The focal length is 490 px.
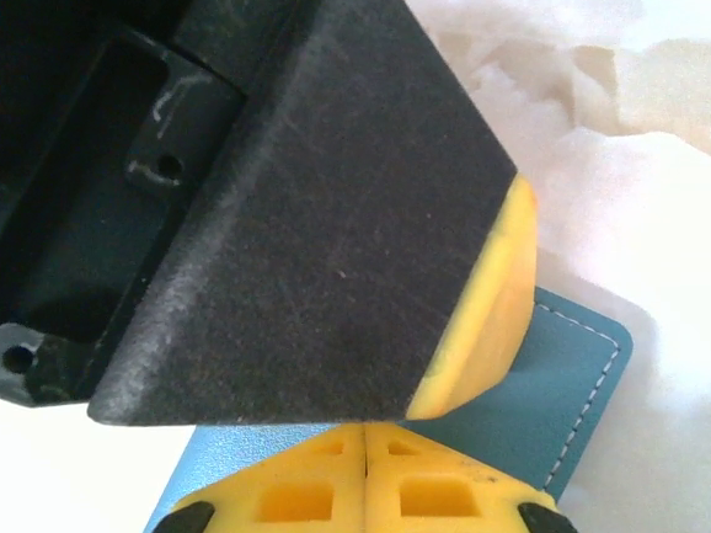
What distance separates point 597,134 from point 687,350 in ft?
0.165

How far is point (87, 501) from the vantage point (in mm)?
153

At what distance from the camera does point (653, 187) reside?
102mm

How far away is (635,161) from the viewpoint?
104mm

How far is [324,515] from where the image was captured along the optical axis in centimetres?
7.1

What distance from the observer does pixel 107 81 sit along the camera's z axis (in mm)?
52

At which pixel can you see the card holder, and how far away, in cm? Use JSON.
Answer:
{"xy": [570, 385], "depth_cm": 8.9}

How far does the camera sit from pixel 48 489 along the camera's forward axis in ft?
0.530

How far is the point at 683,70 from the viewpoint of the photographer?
10.4 centimetres

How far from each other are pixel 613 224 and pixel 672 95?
0.031m

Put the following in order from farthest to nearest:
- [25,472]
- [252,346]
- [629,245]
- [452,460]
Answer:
[25,472] > [629,245] > [452,460] > [252,346]

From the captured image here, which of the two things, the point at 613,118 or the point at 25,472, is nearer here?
the point at 613,118

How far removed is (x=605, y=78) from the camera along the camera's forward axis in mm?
111

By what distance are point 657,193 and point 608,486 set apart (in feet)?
0.201

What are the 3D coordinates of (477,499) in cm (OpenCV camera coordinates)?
(1.7, 3.2, 6.5)

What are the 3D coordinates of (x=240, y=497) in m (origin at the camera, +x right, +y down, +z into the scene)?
(-0.016, 0.031, 0.065)

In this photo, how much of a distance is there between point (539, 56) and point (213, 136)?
3.81 inches

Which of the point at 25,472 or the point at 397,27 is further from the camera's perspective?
the point at 25,472
